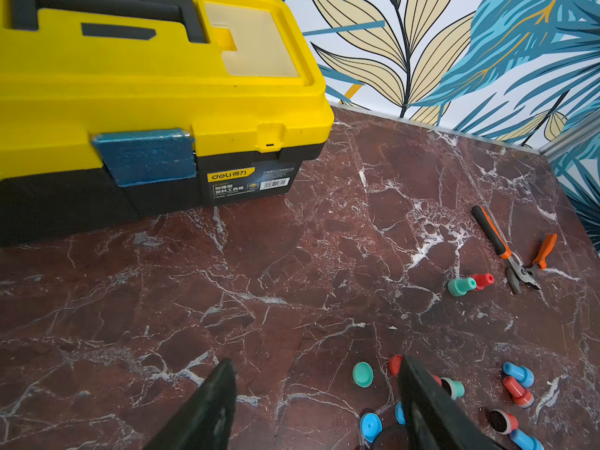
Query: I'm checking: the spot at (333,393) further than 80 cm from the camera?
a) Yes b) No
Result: b
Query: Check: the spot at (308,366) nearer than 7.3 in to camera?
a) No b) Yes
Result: a
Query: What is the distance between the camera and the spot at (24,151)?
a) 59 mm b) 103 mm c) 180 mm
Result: c
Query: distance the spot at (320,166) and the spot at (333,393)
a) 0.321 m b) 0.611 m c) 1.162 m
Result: a
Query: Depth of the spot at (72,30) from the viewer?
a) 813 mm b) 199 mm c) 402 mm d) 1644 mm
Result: b
